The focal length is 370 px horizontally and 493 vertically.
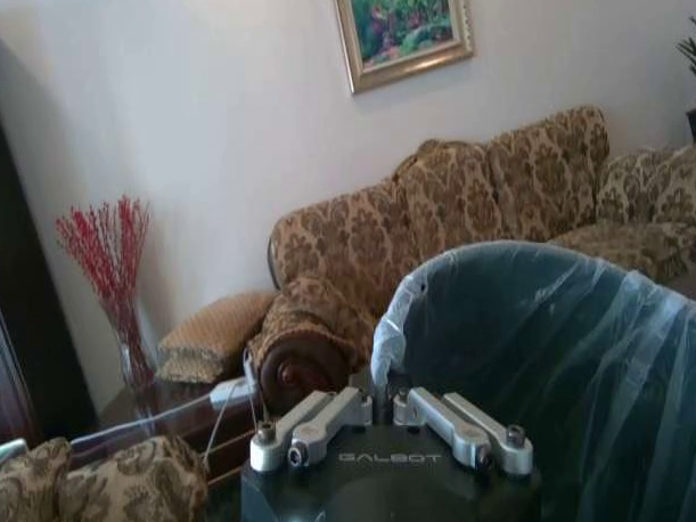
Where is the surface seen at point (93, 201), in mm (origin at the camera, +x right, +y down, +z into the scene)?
(-1380, -244, 2046)

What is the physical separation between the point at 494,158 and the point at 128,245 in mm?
2044

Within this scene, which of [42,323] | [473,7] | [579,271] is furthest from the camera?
[473,7]

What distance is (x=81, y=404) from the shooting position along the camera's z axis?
2.02 meters

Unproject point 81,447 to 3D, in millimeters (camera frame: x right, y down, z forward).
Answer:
(-1067, 560, 1508)

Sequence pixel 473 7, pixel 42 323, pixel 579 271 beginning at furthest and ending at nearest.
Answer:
1. pixel 473 7
2. pixel 42 323
3. pixel 579 271

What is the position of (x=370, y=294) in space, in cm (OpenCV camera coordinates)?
(12.1, 13.0, 192.5)

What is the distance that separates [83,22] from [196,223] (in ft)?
3.13

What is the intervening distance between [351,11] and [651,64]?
2.13 metres

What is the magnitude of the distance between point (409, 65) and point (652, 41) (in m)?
1.77

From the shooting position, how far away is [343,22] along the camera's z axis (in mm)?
2155

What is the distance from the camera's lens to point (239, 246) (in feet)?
7.13

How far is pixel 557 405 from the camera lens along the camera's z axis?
314 mm

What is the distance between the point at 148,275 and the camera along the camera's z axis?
2.11 metres

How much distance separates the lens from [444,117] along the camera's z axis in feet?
7.59

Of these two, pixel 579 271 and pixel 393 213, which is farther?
pixel 393 213

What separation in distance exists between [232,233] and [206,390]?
765mm

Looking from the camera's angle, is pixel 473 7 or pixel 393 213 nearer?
pixel 393 213

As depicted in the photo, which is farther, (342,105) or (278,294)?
(342,105)

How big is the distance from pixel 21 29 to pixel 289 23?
4.439 ft

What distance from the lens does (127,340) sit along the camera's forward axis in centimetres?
191.9

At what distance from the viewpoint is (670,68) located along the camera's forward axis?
2.53 m

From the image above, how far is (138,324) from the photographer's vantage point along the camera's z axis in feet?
6.46
